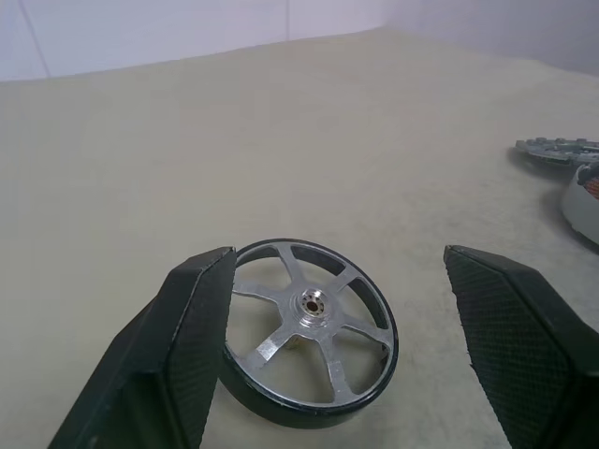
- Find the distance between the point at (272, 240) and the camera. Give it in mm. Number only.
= 142
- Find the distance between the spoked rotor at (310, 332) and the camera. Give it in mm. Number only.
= 117
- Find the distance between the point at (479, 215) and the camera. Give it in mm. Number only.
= 227
